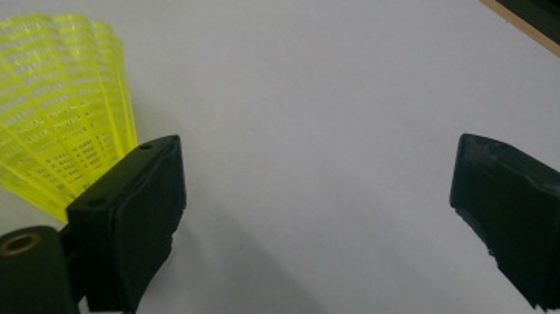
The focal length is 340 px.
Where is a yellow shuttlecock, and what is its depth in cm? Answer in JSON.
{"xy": [50, 126], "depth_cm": 9.2}
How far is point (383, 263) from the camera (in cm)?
14.9
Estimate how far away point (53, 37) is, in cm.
9.3
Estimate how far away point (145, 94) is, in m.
0.161
